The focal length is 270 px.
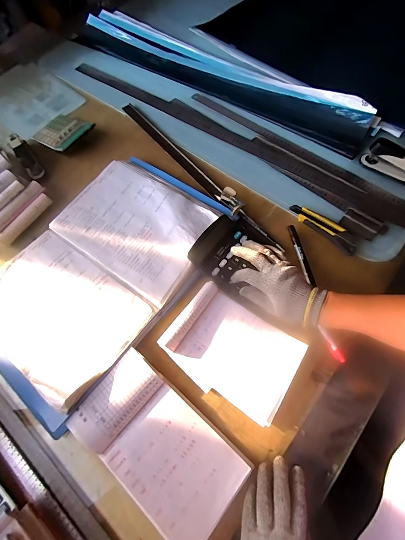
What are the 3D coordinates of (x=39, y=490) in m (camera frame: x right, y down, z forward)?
(-0.242, 0.328, 0.412)

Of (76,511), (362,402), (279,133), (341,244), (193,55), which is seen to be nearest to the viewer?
(76,511)

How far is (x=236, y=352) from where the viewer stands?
458 mm

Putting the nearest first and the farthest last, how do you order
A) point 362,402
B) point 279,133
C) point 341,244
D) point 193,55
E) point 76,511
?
point 76,511
point 341,244
point 362,402
point 279,133
point 193,55

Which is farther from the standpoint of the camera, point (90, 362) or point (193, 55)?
point (193, 55)

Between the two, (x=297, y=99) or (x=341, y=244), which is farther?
(x=297, y=99)

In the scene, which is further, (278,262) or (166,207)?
(166,207)

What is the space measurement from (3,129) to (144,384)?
30.14 inches

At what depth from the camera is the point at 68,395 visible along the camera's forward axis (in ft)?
1.347

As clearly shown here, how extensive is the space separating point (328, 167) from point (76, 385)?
657mm

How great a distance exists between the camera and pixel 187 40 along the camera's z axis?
2.698ft

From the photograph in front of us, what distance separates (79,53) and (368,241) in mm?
929

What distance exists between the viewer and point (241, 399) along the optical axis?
42.6cm

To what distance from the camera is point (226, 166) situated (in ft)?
2.102

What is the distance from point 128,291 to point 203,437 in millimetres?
267

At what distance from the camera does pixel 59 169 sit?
2.194 feet

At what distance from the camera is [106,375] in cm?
44.0

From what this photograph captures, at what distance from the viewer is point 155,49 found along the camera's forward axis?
2.695 ft

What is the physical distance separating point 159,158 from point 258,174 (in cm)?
24.0

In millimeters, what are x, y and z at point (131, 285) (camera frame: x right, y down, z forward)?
(-133, 29, 512)

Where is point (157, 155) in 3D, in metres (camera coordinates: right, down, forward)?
(-0.108, -0.279, 0.667)

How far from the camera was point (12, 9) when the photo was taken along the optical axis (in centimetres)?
166.0

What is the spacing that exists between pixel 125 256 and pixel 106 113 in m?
0.445
